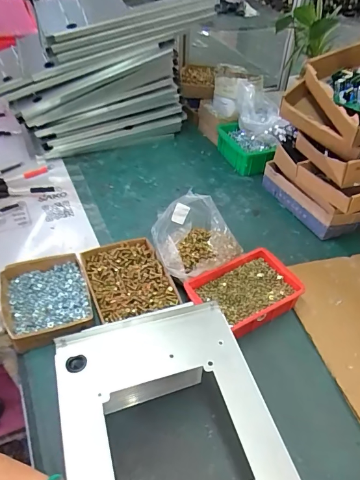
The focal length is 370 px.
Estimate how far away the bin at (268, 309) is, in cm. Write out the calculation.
Opposite edges: (193, 303), (277, 258)
Real span ≈ 18.4 cm
Span in the image = √((277 − 193)² + (303 − 258)²) = 95 px
Distance from the camera = focal length × real span / span in the image = 370 × 18.4 / 95 = 71.7 cm
